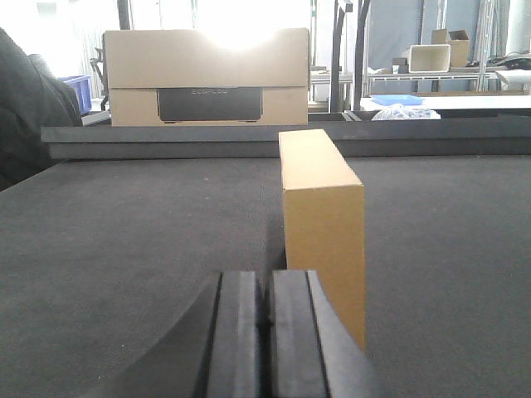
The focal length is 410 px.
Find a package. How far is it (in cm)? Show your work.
Location: (323, 223)
Opposite edges: (285, 241), (364, 237)
Span in pixels = sqrt((364 - 285)^2 + (241 - 237)^2) = 79 px
Physical span ≈ 5.6 cm
Depth = focal length * physical span / span in pixels = 410 * 5.6 / 79 = 29.1 cm
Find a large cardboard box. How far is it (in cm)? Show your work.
Location: (206, 80)
Opposite edges: (107, 78), (310, 76)
Span in pixels = sqrt((310 - 107)^2 + (78 - 76)^2) = 203 px
Physical span ≈ 47.9 cm
Depth = focal length * physical span / span in pixels = 410 * 47.9 / 203 = 96.7 cm
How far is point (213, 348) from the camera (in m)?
0.083
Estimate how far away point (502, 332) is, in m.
0.344
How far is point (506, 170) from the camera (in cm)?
80.4
